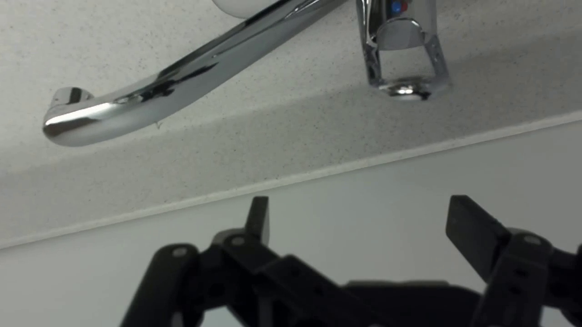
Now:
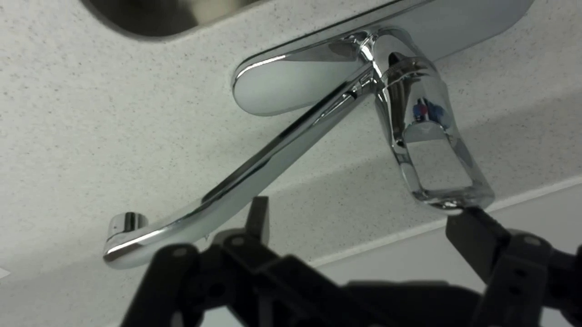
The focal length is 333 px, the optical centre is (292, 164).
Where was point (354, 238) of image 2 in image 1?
[325, 160]
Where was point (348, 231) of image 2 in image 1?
[319, 153]
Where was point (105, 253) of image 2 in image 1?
[44, 124]
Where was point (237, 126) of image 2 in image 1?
[211, 28]
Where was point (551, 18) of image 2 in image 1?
out of view
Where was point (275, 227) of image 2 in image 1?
[247, 145]
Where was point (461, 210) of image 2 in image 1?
[416, 97]
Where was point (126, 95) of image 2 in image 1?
out of view
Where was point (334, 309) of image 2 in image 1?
on the gripper
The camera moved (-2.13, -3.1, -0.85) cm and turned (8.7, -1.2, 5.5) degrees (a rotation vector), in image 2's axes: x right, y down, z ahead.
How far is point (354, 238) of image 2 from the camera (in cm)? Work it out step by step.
Same point in image 1: (325, 160)
Lens distortion: small
Corrected for the turn = (325, 160) rotated by (-8.7, 1.2, -5.5) degrees = (334, 207)
Shift in y = 207 - 238 = -31 px
Pixels from centre = 207 - 164 = 43 px
Depth = (focal length × move down - pixels from centre × move ahead) / shift = (333 × (-3.1) - 43 × (-0.85)) / (-31) = (-1032.3 - (-36.55)) / (-31) = -995.75 / (-31) = 32.1 cm
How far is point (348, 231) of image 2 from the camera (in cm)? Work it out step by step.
Same point in image 1: (319, 153)
Lens distortion: small
Corrected for the turn = (319, 153) rotated by (-8.7, 1.2, -5.5) degrees = (327, 201)
Shift in y = 201 - 231 = -30 px
Pixels from centre = 201 - 164 = 37 px
Depth = (focal length × move down - pixels from centre × move ahead) / shift = (333 × (-3.1) - 37 × (-0.85)) / (-30) = (-1032.3 - (-31.45)) / (-30) = -1000.85 / (-30) = 33.4 cm
